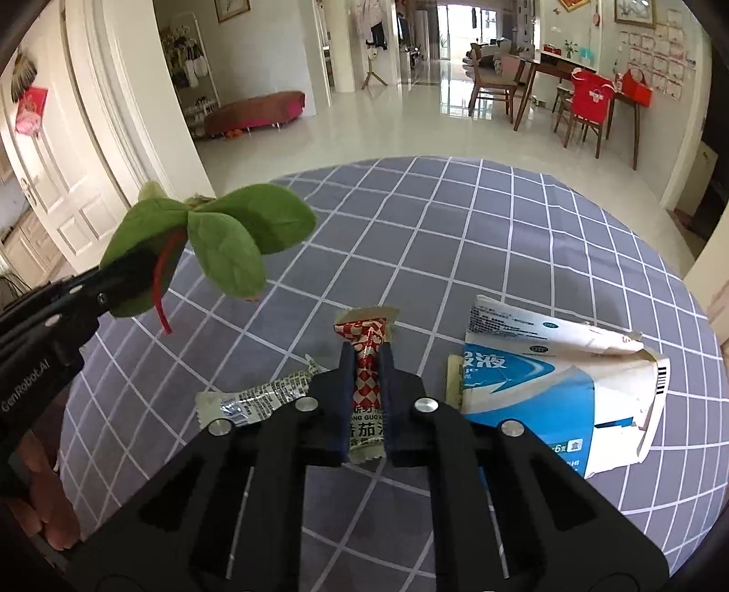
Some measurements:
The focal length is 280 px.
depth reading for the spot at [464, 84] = 3.2 metres.
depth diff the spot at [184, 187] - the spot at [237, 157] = -0.8 metres.
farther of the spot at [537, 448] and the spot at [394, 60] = The spot at [394, 60].
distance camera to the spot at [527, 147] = 1.7 metres.
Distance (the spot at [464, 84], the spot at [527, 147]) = 2.4 metres.
